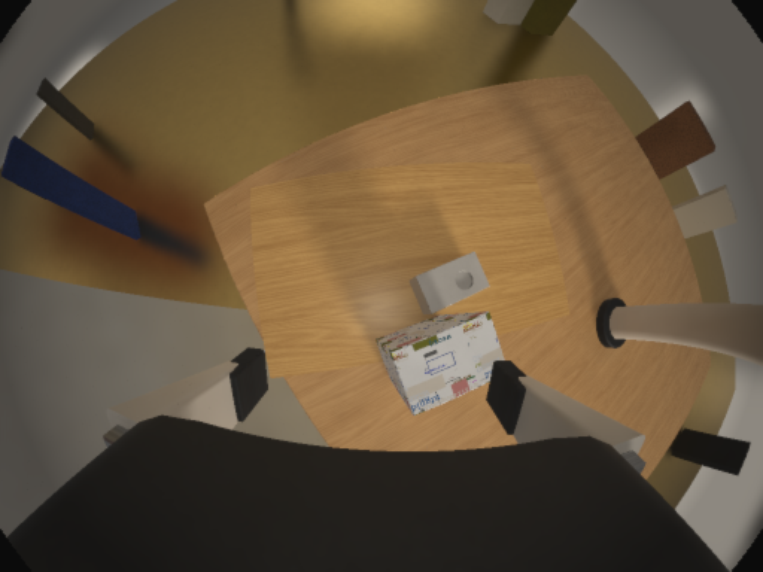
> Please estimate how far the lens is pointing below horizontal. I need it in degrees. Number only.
81
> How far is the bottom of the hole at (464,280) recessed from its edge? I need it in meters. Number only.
0.006
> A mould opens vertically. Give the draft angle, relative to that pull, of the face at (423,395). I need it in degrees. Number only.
90
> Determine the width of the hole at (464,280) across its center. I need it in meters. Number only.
0.023
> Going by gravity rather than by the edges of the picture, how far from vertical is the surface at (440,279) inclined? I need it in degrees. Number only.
90
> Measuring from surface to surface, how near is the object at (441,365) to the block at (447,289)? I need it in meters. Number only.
0.008
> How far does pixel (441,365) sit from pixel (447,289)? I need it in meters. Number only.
0.130
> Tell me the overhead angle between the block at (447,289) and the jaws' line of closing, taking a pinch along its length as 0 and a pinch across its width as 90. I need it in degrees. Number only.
26
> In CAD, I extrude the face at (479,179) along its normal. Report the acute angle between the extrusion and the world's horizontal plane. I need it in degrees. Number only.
90
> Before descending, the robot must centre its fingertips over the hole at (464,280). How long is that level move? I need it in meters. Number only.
0.139
